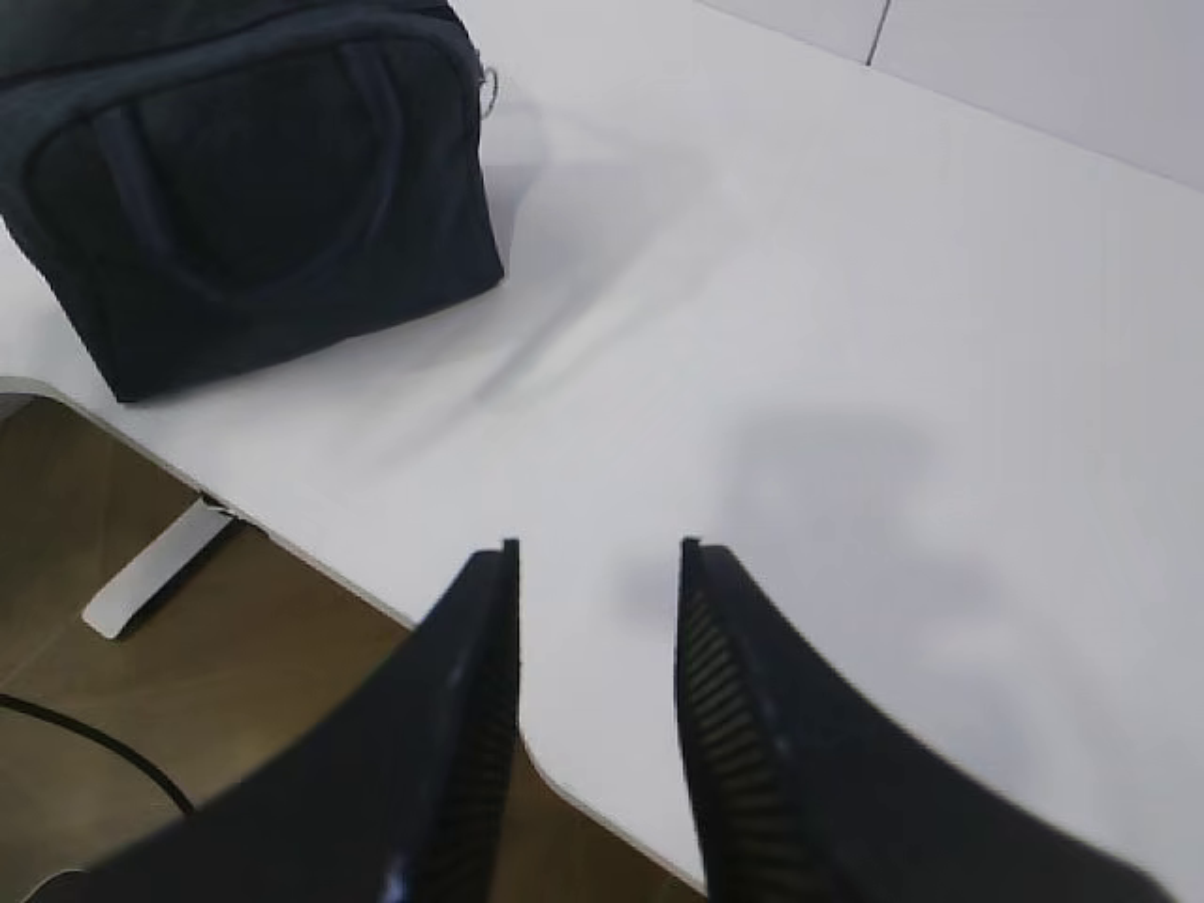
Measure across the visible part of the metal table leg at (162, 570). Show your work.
True size ≈ 6.8 cm
Edges: (144, 550), (177, 586)
Size in pixels = √((177 - 144)² + (586 - 550)²) = 49 px
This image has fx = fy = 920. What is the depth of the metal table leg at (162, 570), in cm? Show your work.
Depth = focal length × true size / size in pixels = 920 × 6.8 / 49 = 127.7 cm
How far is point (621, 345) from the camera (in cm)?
55.6
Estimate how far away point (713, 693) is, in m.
0.097
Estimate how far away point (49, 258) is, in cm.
43.3
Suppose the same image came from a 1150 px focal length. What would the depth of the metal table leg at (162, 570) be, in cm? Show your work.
Depth = focal length × true size / size in pixels = 1150 × 6.8 / 49 = 159.6 cm
